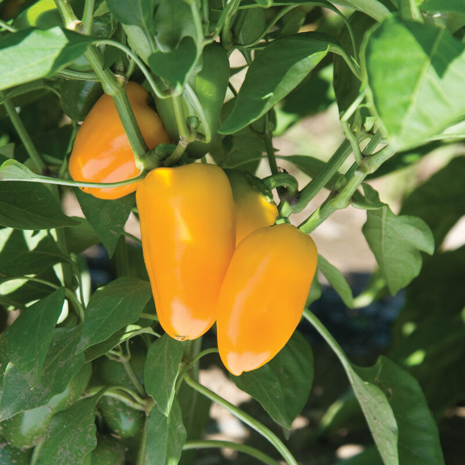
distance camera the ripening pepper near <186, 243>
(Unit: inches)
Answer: 18.1 inches
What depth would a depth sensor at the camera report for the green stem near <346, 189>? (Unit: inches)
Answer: 18.3 inches
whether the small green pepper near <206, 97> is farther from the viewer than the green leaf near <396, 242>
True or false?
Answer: false
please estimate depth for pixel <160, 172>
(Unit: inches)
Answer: 17.9 inches
